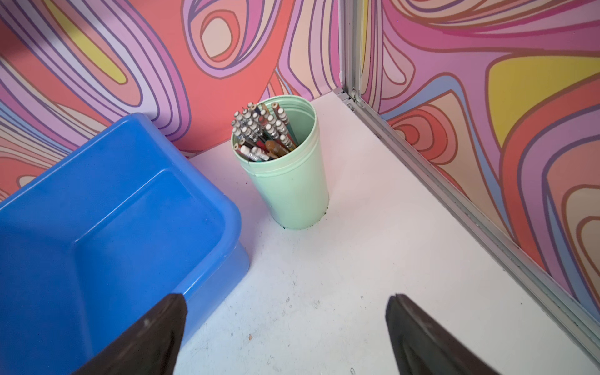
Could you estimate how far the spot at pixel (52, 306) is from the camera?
31.8cm.
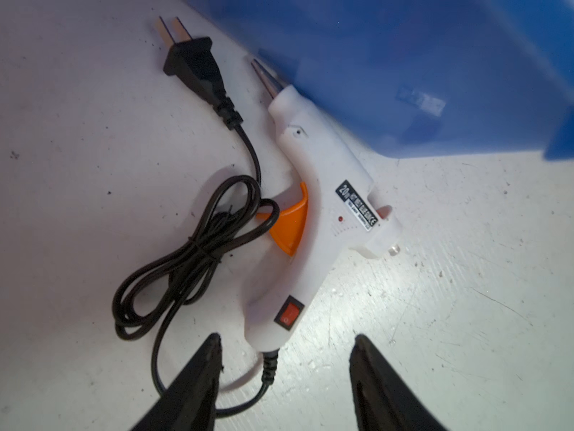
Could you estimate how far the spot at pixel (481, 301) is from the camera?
17.3cm.
